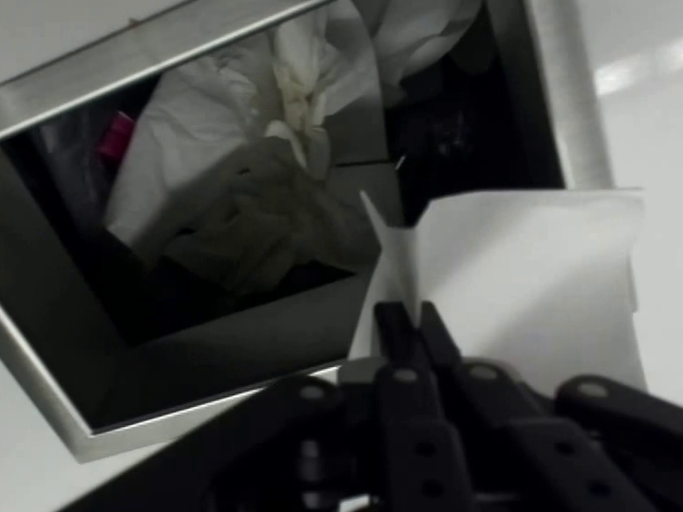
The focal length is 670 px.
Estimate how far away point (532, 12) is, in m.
0.231
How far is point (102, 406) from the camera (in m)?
0.367
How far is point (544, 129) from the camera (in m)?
0.261
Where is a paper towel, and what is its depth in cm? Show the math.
Pixel: (531, 284)
Endpoints: (368, 295), (636, 292)
Size in the image = √((636 - 368)² + (295 - 292)²) = 268 px
Physical size ≈ 6.8 cm
Distance = focal length · physical size / size in the image = 670 · 6.8 / 268 = 17.0 cm
